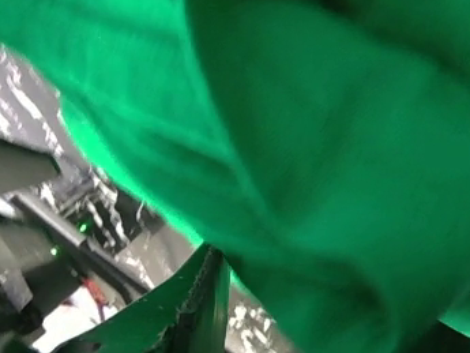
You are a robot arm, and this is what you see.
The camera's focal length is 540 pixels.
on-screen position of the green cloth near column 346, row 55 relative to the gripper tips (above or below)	above
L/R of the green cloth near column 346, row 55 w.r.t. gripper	right
